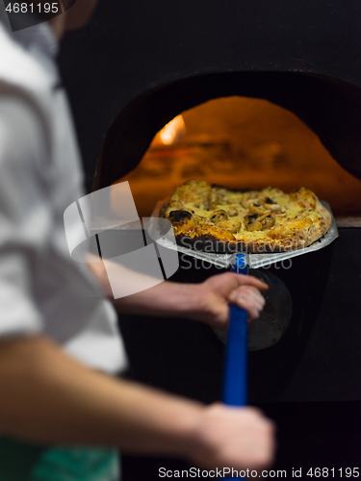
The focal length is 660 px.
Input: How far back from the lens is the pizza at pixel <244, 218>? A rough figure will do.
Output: Looking through the camera, the pizza at pixel <244, 218> is about 119 cm away.
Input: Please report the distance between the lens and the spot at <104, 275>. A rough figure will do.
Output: The depth at the spot at <104, 275> is 93 cm.
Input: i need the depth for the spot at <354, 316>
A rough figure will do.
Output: The photo places the spot at <354, 316> at a depth of 119 cm.
